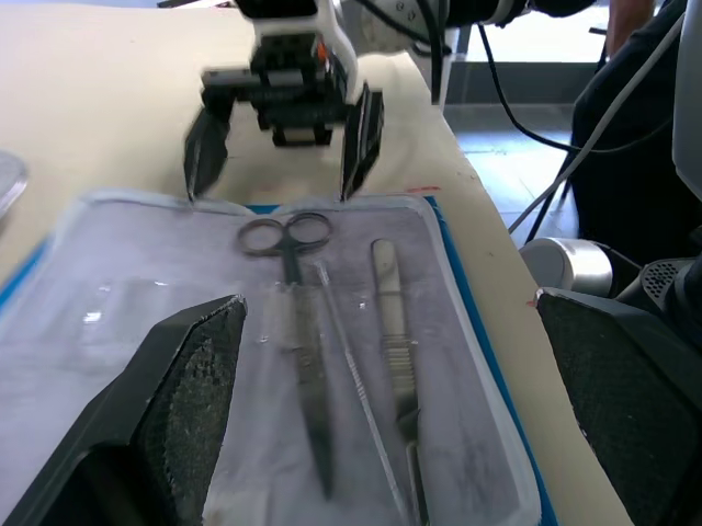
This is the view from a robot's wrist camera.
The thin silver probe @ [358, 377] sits six inches from the camera.
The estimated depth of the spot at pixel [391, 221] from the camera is nine inches.
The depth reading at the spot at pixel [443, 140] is twelve inches.
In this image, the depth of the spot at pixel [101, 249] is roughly eight inches.
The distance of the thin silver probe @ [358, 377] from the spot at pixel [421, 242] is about three inches.
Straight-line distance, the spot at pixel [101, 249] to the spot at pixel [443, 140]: nine inches.
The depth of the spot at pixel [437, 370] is six inches.
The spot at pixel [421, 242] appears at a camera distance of eight inches.
